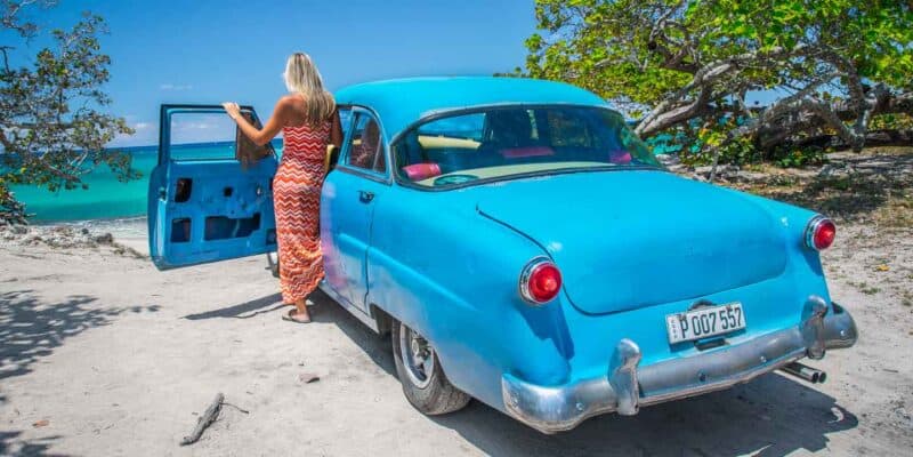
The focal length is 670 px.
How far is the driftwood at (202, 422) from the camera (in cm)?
378.3
